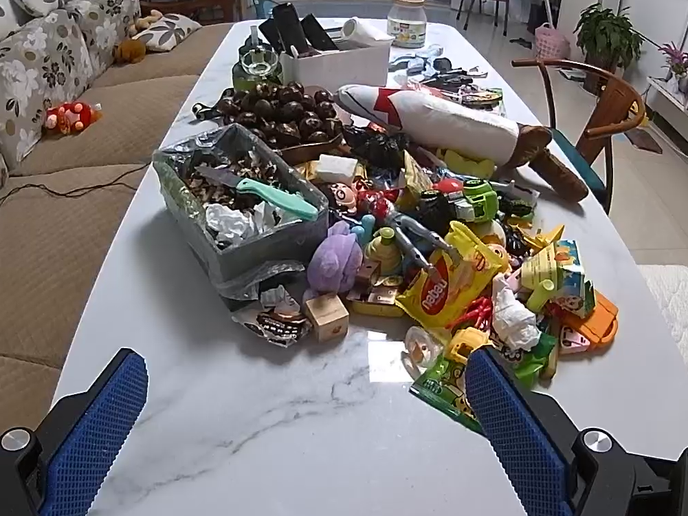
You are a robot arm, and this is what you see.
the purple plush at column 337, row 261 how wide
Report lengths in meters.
around 0.050 m

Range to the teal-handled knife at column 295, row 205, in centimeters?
around 44.8 cm

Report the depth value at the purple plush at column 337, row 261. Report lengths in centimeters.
around 43.7 cm

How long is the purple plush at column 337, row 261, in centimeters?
around 7.3 cm

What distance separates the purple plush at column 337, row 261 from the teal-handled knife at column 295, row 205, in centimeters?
around 7.4 cm

